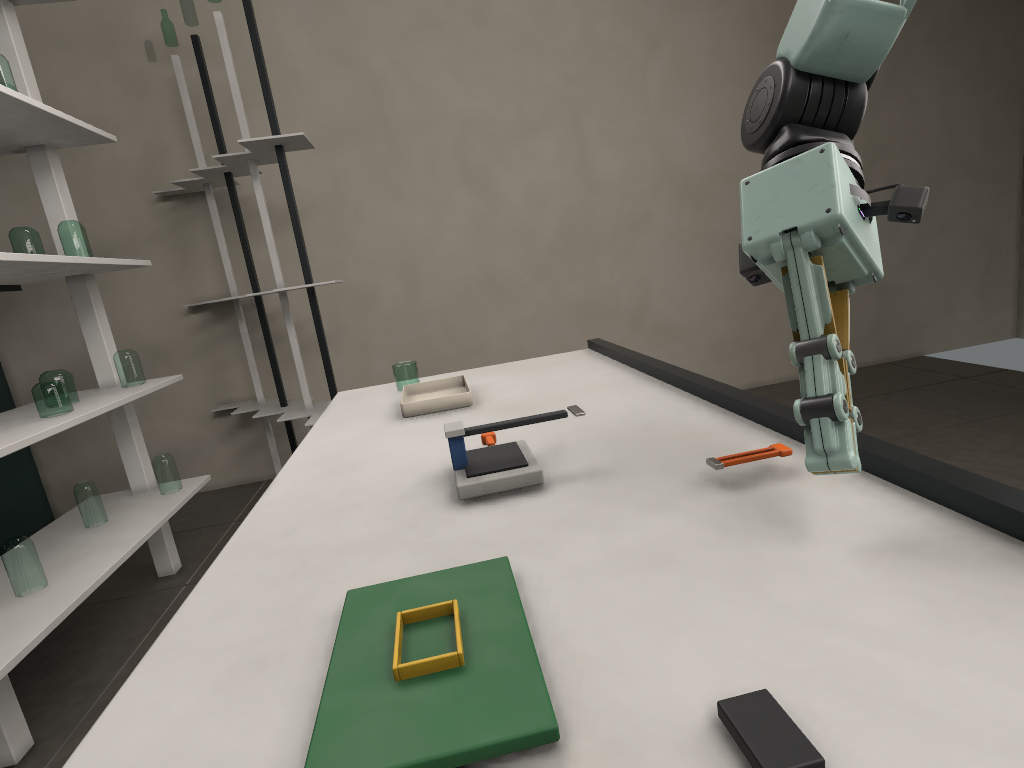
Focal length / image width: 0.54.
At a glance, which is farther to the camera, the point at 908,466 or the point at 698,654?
the point at 908,466

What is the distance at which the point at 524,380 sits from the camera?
1.184 metres

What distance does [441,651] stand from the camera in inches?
13.98

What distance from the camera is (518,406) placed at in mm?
980

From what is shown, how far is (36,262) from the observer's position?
5.135ft

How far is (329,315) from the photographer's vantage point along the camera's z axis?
331.0 centimetres

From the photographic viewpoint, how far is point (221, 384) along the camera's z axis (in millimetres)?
3291

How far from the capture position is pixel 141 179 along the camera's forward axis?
3032 mm

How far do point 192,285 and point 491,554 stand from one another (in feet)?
10.791

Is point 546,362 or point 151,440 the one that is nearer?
point 546,362

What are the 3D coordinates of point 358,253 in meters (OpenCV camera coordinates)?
(-0.891, -0.758, 3.270)

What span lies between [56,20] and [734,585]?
399.0 centimetres

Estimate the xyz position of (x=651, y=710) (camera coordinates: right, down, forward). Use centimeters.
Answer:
(7.5, 17.6, 30.4)

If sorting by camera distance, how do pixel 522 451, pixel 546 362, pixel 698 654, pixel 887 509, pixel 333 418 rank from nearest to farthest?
pixel 698 654, pixel 887 509, pixel 522 451, pixel 333 418, pixel 546 362

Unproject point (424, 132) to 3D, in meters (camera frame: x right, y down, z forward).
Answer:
(-0.498, -1.430, 3.202)

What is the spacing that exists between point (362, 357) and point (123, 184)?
5.052ft

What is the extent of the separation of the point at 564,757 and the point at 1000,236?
5.061 m

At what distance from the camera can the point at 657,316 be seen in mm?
3618

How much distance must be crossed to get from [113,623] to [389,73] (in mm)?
2910

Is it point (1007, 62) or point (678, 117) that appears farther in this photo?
point (1007, 62)

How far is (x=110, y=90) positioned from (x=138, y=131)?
8.89 inches

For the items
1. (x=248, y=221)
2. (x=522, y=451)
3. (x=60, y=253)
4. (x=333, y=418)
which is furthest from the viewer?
(x=248, y=221)

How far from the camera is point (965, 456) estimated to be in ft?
7.719
